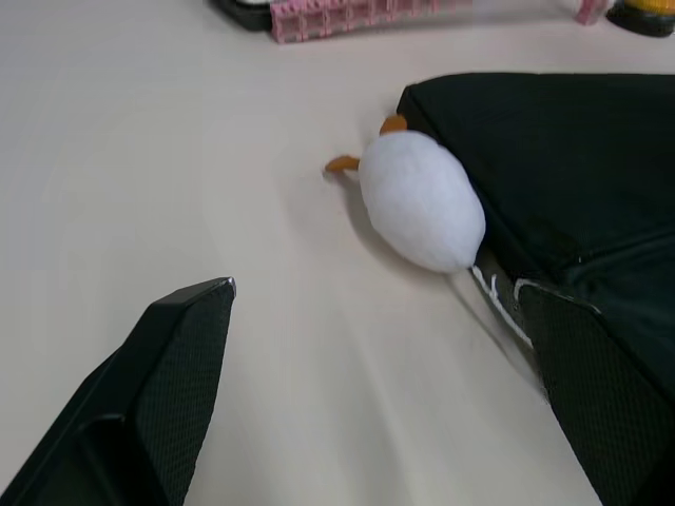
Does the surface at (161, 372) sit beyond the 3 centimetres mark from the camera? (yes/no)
yes
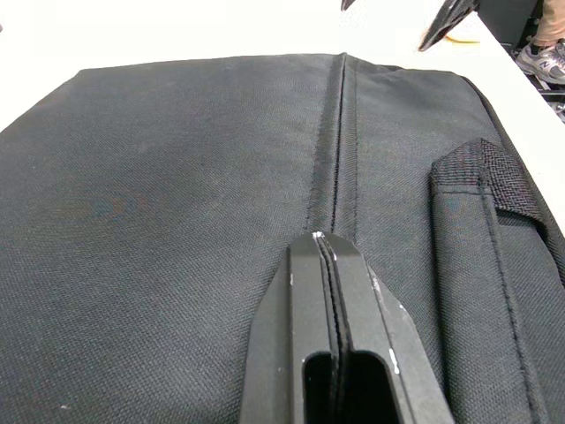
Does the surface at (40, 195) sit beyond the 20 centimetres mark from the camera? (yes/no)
no
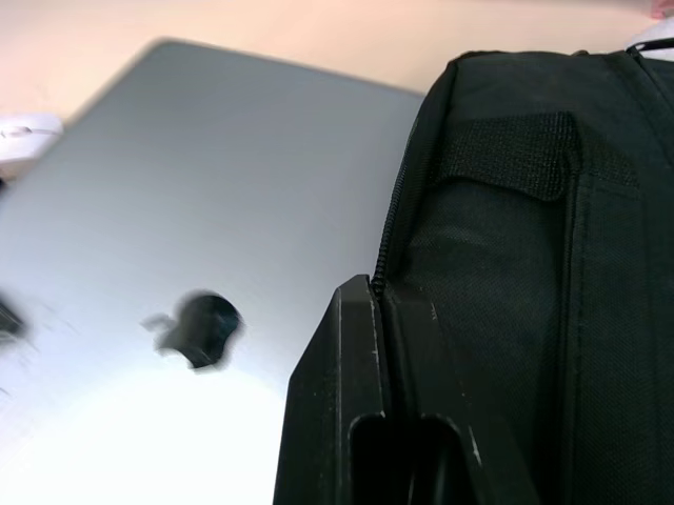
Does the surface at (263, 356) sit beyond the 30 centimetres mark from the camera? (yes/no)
no
